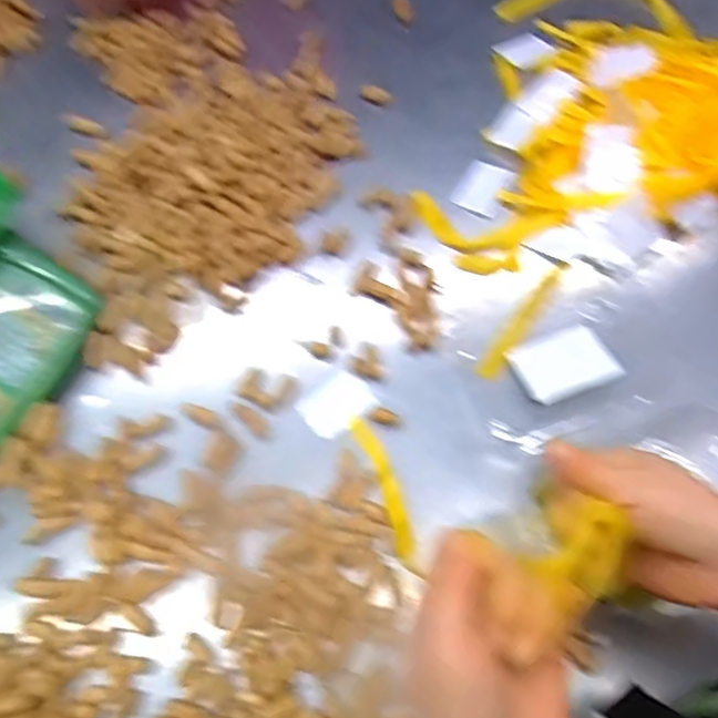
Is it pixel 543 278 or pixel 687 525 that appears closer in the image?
pixel 687 525

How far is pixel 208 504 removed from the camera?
542 millimetres

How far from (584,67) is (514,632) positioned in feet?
1.96

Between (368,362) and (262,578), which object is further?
(368,362)

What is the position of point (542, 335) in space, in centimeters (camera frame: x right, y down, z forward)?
(17.0, -2.2, 58.2)

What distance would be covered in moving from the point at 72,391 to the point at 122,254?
14.8 centimetres

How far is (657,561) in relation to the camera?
0.33 m

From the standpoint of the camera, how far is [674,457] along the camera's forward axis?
0.54 m

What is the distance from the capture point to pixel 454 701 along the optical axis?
266 mm

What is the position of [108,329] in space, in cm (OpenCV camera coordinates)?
(-24.1, -2.8, 60.6)

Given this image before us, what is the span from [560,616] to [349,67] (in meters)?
0.61

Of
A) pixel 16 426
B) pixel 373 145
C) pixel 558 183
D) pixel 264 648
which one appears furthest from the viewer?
pixel 373 145

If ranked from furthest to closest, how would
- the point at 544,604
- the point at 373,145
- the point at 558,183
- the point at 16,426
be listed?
the point at 373,145
the point at 558,183
the point at 16,426
the point at 544,604

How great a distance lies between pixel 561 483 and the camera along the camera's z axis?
34.5cm

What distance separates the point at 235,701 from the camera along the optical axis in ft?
1.57

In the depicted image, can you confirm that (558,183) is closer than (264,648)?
No

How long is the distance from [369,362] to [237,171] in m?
0.25

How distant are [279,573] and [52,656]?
0.619 feet

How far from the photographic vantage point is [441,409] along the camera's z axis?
0.58 metres

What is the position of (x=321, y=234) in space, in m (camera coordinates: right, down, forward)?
(-0.037, -0.124, 0.627)

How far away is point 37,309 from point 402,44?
18.96 inches

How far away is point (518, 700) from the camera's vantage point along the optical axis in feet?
0.92

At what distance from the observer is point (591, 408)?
0.55 m
